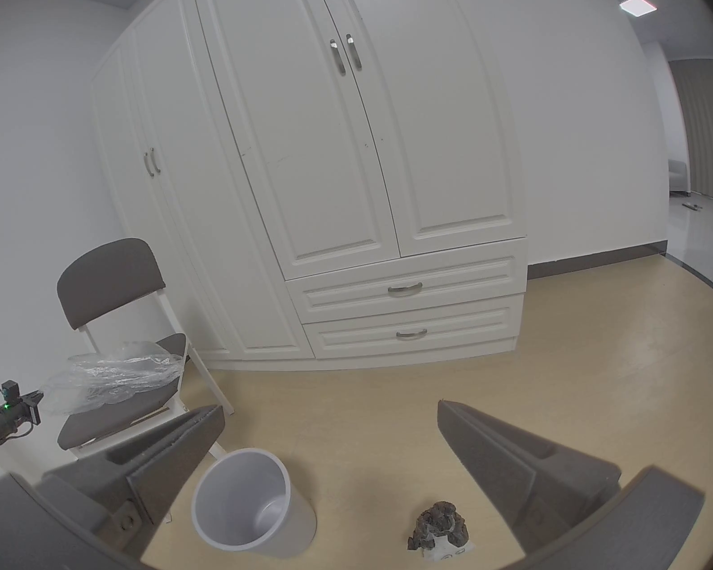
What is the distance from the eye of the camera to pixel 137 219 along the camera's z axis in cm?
75.0

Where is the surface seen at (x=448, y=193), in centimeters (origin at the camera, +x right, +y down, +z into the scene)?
(25.8, -25.0, 60.9)

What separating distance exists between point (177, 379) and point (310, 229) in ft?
1.801

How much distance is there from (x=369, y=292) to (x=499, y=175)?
52.0 cm

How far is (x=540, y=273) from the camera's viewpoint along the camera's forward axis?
3.928ft

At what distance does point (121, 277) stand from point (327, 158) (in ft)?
2.409

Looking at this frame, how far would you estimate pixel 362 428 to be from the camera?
67.6 cm

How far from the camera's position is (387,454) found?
0.577 meters

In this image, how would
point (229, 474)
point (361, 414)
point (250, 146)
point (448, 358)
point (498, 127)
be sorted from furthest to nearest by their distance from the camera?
point (448, 358) → point (361, 414) → point (250, 146) → point (498, 127) → point (229, 474)

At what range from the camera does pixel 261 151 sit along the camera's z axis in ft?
1.995

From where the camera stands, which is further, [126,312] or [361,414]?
[126,312]

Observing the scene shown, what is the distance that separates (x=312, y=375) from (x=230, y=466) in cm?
57.2

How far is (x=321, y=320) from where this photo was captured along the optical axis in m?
0.839

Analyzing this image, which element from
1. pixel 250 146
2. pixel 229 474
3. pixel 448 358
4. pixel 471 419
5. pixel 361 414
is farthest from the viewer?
pixel 448 358

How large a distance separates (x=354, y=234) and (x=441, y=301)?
0.350m

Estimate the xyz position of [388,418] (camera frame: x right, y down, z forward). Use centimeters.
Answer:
(11.2, 43.0, 69.5)

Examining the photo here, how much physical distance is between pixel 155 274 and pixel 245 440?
660 millimetres

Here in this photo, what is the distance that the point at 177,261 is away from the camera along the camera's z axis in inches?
32.13

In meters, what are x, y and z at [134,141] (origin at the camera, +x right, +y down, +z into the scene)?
(-0.878, -0.606, 0.593)

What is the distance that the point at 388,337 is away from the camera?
0.839 m

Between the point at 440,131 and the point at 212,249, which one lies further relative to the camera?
the point at 212,249

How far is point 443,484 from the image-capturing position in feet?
1.511
